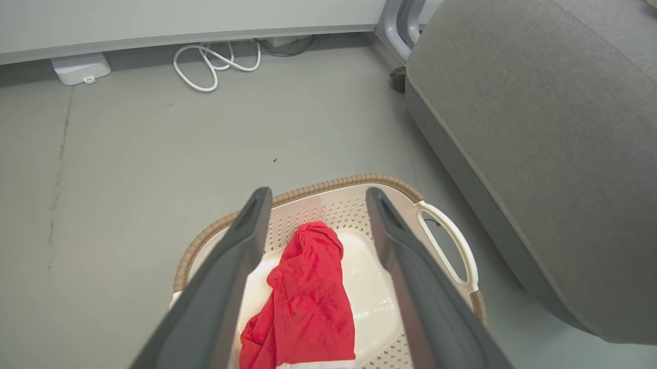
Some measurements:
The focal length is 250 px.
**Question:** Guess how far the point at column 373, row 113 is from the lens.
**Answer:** Around 0.604 meters.

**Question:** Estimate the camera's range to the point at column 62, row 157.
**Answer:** Around 0.411 meters.

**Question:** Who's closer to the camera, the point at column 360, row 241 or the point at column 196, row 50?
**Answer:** Looks like the point at column 360, row 241.

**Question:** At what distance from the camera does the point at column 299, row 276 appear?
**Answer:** 0.328 meters, roughly.

